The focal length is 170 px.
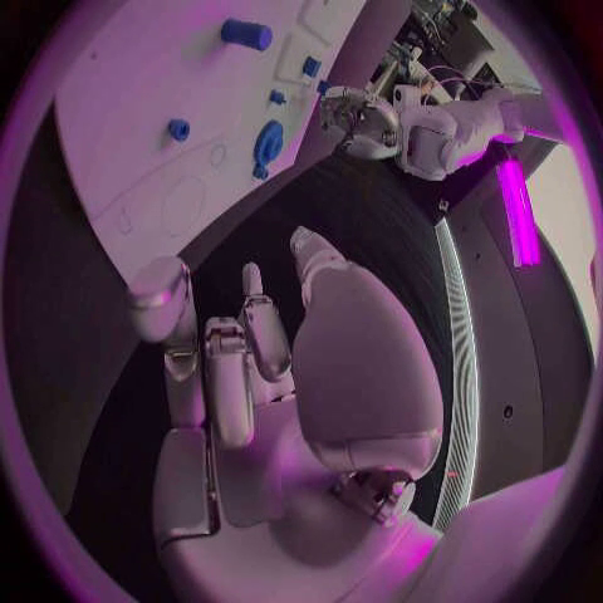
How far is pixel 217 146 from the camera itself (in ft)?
0.468

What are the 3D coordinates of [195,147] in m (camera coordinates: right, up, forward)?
(-0.097, 0.117, 0.118)

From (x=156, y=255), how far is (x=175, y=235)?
0.030 m

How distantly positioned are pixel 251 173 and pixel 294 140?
0.133m

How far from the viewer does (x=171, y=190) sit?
12.3cm

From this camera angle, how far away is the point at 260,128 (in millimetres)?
183

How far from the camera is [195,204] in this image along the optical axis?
16.7cm

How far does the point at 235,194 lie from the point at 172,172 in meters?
0.131

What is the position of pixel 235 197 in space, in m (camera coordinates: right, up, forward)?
(-0.099, 0.132, 0.242)

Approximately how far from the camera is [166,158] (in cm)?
9.7

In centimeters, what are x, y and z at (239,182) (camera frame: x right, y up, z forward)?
(-8.8, 14.4, 22.5)

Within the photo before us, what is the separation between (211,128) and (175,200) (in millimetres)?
68

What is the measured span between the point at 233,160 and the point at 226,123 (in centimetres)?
5.0

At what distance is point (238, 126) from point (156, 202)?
0.371 ft

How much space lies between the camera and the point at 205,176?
155 mm

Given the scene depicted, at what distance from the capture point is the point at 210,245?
273 millimetres

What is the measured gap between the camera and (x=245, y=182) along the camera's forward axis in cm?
24.1

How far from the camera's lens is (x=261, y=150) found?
203 millimetres
